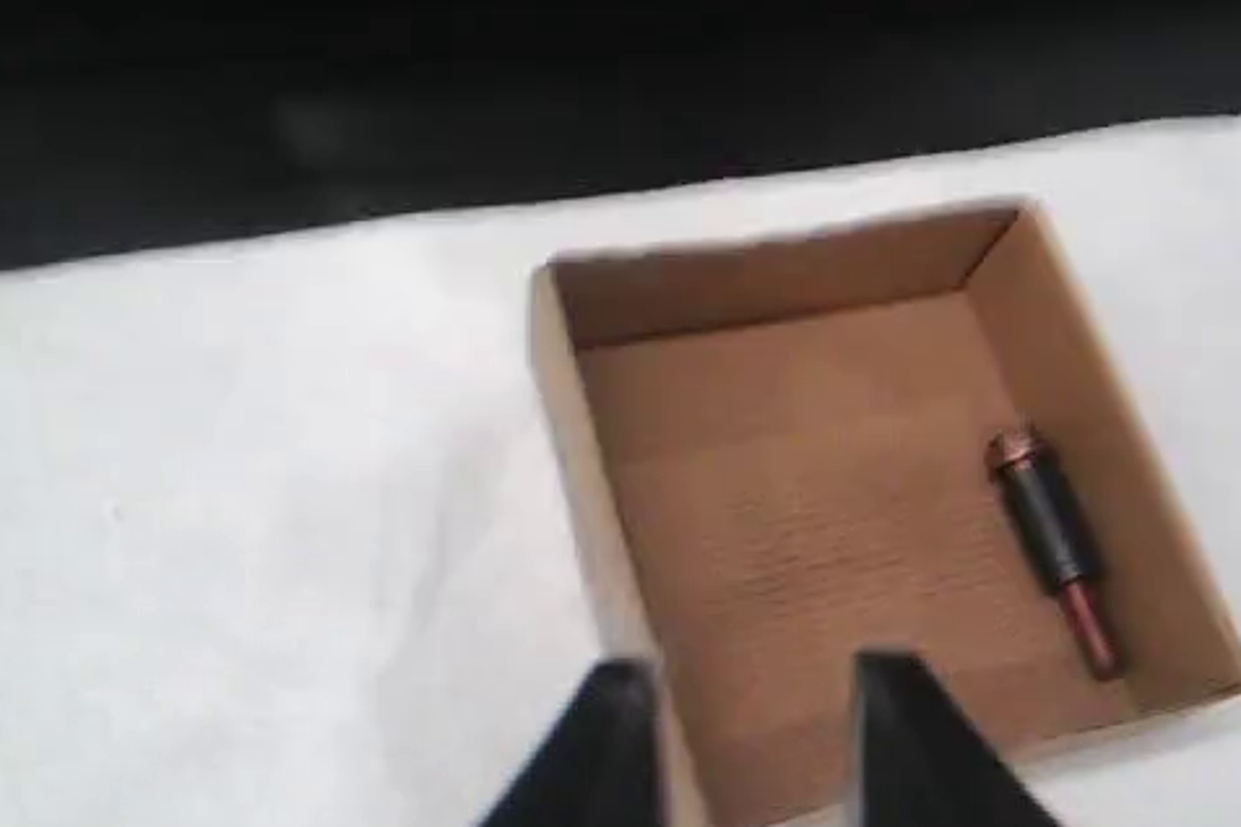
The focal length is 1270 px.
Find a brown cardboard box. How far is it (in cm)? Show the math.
Location: (776, 409)
Edge pixels: (583, 564), (1134, 410)
Size in the image = √((1134 - 583)² + (564 - 410)²) = 572 px
Real size ≈ 14.6 cm
Distance = focal length · real size / size in the image = 1270 · 14.6 / 572 = 32.4 cm
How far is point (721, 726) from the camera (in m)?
0.312
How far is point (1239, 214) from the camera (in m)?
0.397
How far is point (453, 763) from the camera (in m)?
0.300
